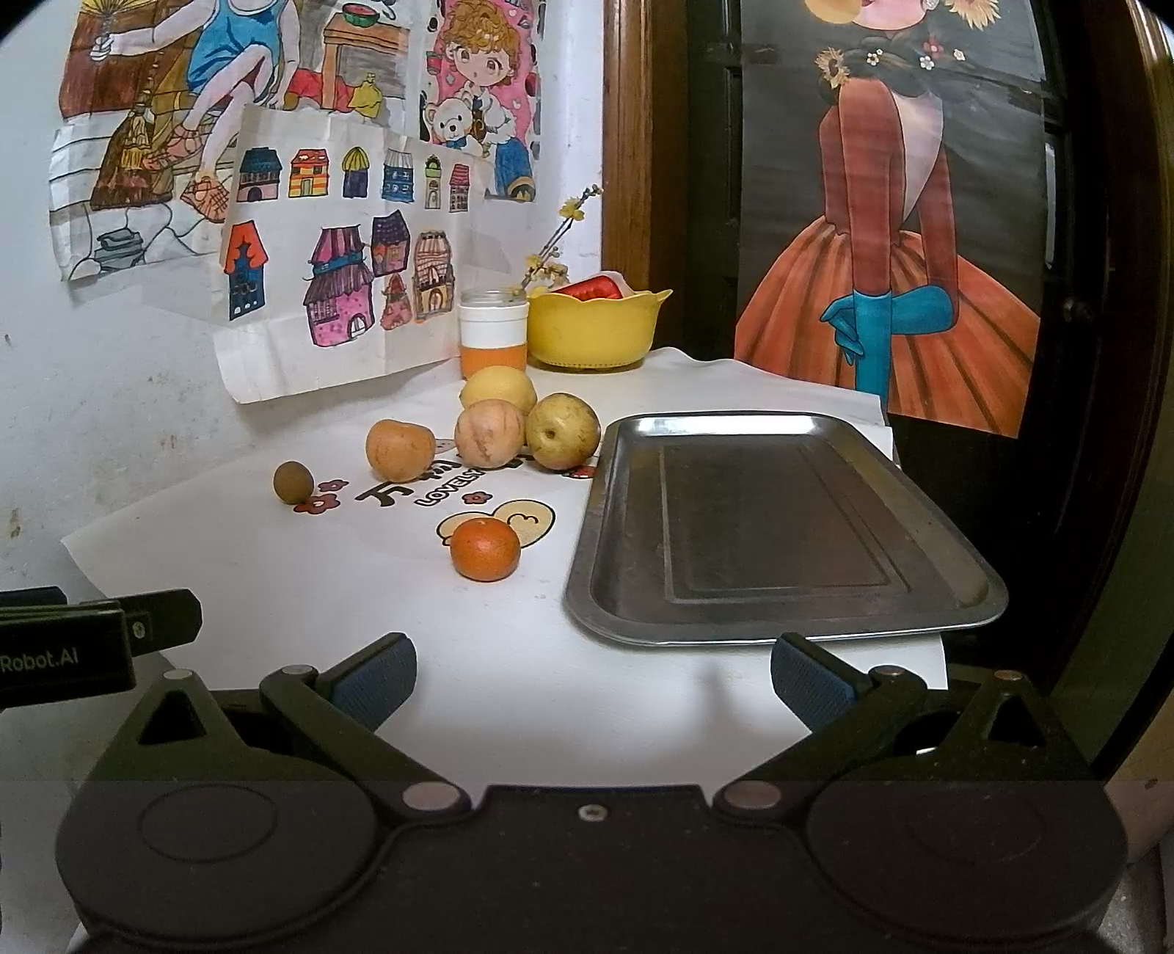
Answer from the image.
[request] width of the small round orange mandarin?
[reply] About 3.5 centimetres across.
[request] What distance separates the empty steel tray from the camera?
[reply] Somewhere near 21.9 centimetres.
